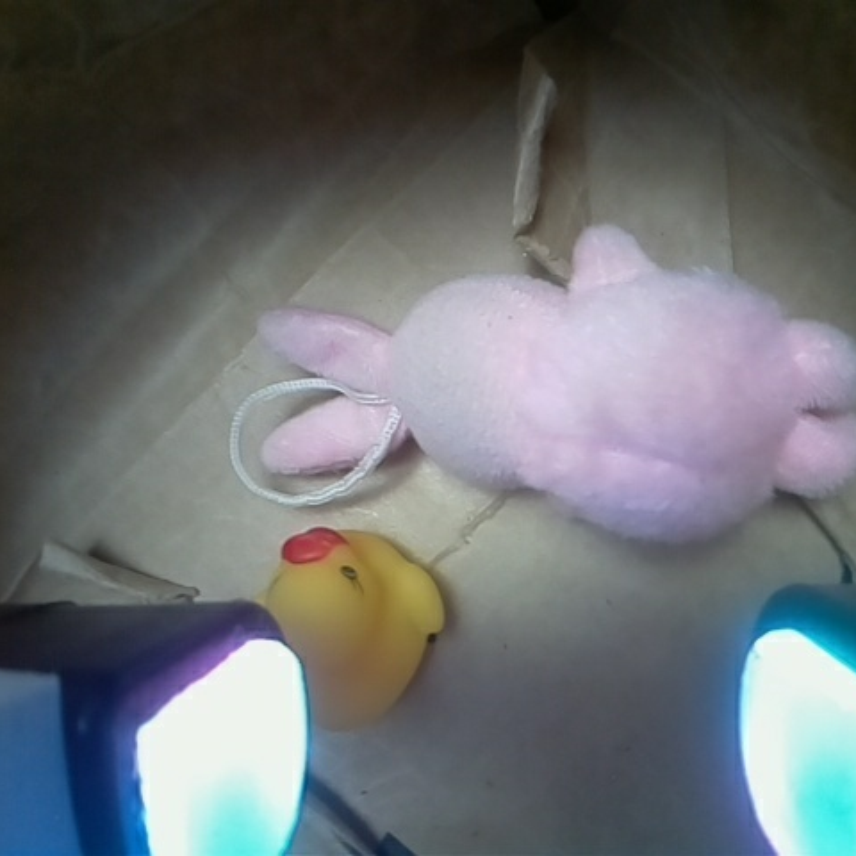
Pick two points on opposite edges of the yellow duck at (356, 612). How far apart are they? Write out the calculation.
True size ≈ 3.3 cm
Edges: (318, 529), (396, 699)
Size in the image = √((396 - 318)² + (699 - 529)²) = 187 px
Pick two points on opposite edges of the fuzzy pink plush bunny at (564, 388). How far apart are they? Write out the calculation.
True size ≈ 4.3 cm
Edges: (546, 490), (594, 227)
Size in the image = √((594 - 546)² + (490 - 227)²) = 267 px
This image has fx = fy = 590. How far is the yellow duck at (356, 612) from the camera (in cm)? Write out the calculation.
Depth = focal length · true size / size in the image = 590 · 3.3 / 187 = 10.4 cm
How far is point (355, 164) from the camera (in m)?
0.12
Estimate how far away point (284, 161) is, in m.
0.12
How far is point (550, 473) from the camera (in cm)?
8.7
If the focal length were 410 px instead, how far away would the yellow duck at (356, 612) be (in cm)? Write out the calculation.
Depth = focal length · true size / size in the image = 410 · 3.3 / 187 = 7.2 cm
